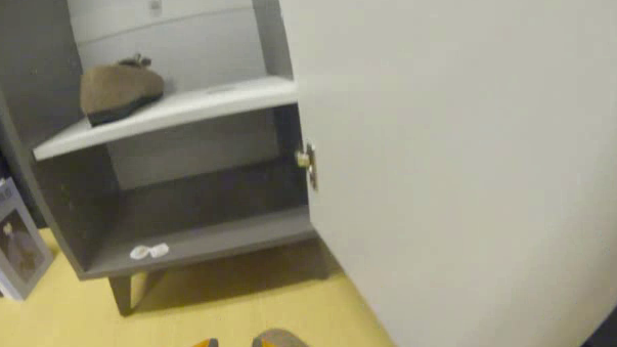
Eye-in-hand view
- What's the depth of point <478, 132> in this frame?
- about 0.145 m
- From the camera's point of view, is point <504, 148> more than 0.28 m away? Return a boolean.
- false
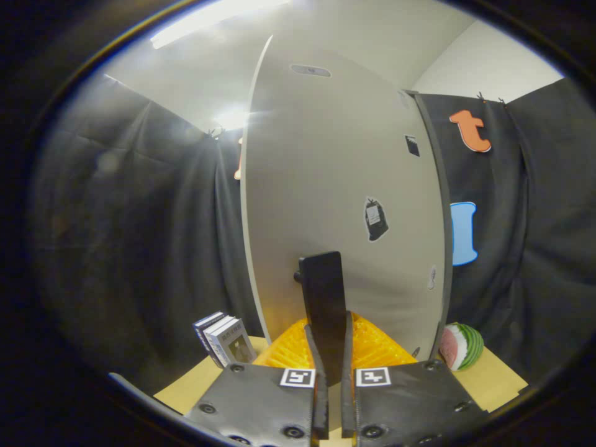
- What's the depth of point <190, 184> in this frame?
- about 0.896 m
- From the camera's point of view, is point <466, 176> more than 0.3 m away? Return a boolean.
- true
